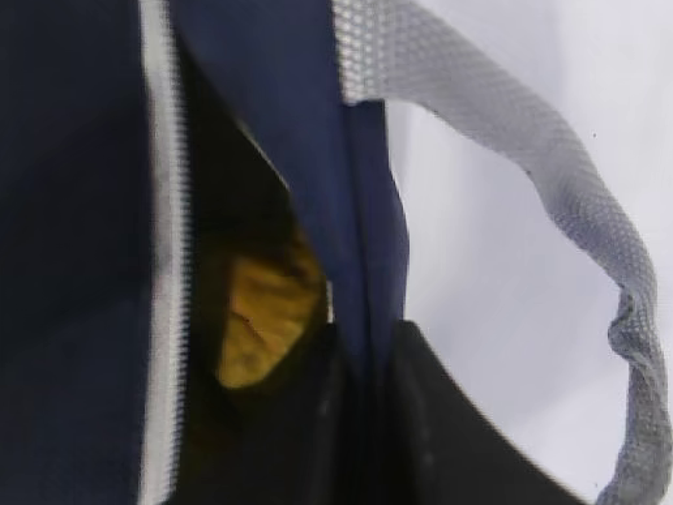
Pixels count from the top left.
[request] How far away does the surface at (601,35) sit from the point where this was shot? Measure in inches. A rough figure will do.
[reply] Depth: 13 inches.
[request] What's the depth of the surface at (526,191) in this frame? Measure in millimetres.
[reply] The depth is 328 millimetres.
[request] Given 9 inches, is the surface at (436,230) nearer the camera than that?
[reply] No
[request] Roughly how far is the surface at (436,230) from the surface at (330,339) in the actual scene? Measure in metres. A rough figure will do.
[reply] Approximately 0.23 metres.
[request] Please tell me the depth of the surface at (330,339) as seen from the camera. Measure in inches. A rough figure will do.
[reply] 4 inches from the camera.
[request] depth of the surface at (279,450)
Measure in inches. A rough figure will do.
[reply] Looks like 3 inches.
